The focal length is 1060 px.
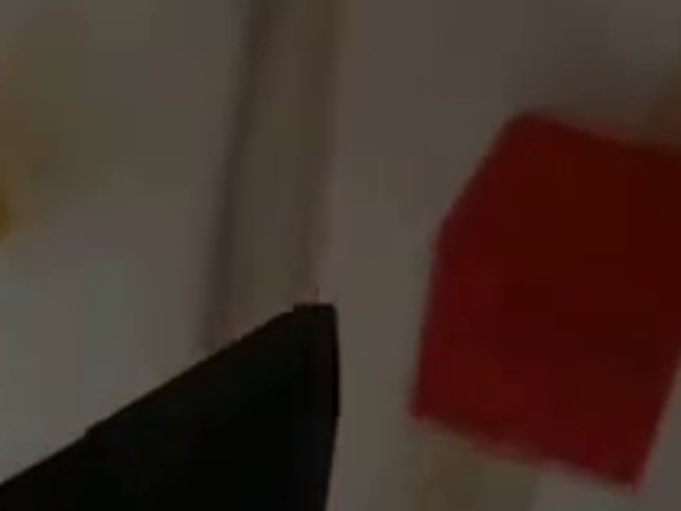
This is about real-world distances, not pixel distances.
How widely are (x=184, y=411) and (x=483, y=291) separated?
4.3cm

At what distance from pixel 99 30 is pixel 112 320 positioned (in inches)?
2.26

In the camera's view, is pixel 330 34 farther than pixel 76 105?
No

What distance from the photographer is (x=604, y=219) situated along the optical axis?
12.2cm

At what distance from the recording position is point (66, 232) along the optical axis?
19.0 cm

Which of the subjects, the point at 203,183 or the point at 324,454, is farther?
the point at 203,183

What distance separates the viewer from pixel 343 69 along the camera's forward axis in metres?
0.147

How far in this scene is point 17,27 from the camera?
168 mm

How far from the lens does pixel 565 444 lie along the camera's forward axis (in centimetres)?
11.9

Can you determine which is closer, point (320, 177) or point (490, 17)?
point (490, 17)

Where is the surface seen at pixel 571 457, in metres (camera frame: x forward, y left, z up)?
(0.120, -0.027, -0.023)

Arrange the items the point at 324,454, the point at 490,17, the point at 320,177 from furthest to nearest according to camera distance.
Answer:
1. the point at 320,177
2. the point at 490,17
3. the point at 324,454

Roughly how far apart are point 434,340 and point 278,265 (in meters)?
0.056

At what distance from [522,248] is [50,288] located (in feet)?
0.355

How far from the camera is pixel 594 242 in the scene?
0.391ft

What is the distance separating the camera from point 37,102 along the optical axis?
175 mm

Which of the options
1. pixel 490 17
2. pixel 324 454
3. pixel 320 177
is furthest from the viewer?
pixel 320 177

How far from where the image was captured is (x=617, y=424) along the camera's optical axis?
0.115 metres

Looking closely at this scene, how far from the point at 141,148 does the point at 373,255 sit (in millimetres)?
40

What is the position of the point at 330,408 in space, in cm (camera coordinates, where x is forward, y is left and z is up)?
(10.3, 0.1, -1.4)

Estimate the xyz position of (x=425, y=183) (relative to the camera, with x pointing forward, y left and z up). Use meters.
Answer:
(0.151, -0.012, 0.010)

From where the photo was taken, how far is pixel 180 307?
0.188 m

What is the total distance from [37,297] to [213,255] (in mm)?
43
